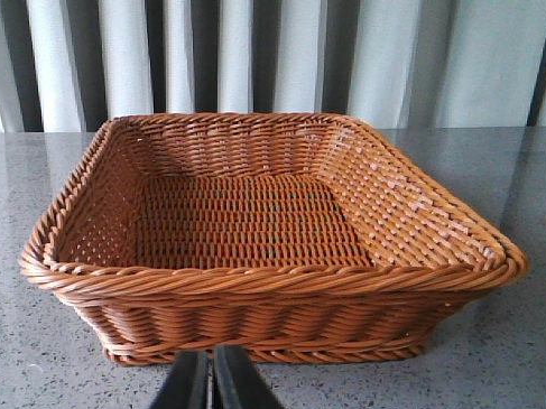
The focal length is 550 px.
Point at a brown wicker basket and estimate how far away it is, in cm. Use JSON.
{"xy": [284, 235], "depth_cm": 42.6}
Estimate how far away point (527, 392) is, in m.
0.278
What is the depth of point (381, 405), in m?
0.269
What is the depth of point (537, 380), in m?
0.286
